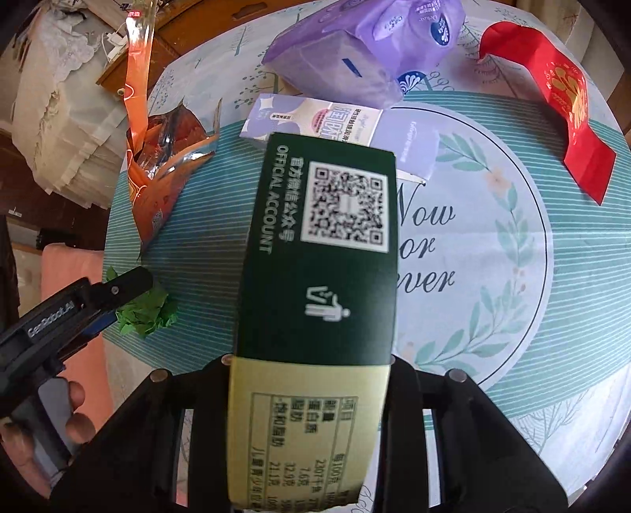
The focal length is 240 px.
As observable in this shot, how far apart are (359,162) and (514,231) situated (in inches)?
5.65

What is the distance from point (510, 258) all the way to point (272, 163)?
16.4cm

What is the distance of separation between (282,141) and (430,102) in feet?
0.571

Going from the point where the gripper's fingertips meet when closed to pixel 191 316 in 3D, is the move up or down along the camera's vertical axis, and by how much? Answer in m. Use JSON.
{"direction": "down", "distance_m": 0.026}

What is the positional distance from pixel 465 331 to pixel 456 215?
0.258ft

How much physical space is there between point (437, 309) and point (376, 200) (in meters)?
0.110

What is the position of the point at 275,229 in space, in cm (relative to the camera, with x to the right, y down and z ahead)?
(-0.9, -0.5, 6.3)

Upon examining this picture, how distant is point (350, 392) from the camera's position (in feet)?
0.179

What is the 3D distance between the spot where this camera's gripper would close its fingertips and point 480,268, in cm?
11.6

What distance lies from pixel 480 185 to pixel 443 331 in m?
0.106

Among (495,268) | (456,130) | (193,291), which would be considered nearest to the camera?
(495,268)

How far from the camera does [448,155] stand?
0.151 meters

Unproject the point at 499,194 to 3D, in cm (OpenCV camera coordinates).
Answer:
(13.9, -3.9, 13.4)

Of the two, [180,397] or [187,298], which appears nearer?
[180,397]

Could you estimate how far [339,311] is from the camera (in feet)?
0.194

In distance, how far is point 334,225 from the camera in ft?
0.210

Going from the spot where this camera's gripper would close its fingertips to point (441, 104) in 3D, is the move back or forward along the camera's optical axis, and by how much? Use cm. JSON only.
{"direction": "forward", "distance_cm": 3.0}

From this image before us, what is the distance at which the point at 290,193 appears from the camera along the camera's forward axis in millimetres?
65

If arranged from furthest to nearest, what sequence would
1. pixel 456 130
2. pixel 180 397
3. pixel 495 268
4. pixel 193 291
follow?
pixel 193 291, pixel 456 130, pixel 495 268, pixel 180 397

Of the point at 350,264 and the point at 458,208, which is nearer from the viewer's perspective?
the point at 350,264

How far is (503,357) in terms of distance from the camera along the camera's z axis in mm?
114

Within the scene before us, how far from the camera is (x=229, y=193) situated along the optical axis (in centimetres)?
20.6

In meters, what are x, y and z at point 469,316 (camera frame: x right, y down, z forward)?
(0.105, 0.045, 0.129)

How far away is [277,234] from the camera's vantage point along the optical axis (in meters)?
0.062

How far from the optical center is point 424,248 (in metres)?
0.148

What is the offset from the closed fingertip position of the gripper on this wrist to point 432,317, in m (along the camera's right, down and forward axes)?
(0.079, 0.009, 0.009)

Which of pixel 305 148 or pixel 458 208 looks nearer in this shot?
pixel 305 148
